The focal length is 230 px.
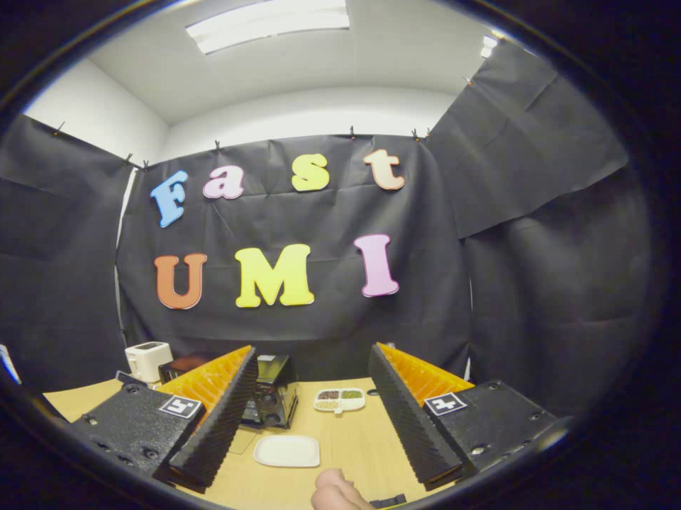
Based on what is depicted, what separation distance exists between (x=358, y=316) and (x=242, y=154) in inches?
45.45

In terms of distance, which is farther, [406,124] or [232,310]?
[406,124]

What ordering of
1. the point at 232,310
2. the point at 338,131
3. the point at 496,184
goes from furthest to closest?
1. the point at 338,131
2. the point at 232,310
3. the point at 496,184

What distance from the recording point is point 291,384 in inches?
22.58

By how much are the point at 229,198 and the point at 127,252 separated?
2.346 feet

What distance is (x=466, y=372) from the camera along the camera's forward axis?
2.885 feet

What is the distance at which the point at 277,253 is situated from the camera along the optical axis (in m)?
0.99

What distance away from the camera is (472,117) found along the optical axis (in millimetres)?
730

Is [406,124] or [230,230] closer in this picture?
[230,230]

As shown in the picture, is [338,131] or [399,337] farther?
[338,131]

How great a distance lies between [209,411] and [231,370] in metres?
0.04

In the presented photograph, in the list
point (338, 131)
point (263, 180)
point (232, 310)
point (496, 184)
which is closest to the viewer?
point (496, 184)

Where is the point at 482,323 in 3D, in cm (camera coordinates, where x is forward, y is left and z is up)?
(84.1, -65.8, -33.9)

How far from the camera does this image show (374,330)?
93.4 cm

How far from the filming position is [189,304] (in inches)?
34.15

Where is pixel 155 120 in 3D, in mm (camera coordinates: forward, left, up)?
(1071, 1469, 1319)

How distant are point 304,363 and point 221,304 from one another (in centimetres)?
47.5

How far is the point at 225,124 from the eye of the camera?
50.24 inches

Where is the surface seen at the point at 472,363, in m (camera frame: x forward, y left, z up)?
(0.852, -0.665, -0.579)

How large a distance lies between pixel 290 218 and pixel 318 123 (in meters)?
0.87

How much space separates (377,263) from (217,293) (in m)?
0.74

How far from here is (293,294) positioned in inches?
37.41

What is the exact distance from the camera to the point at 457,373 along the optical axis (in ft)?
2.88
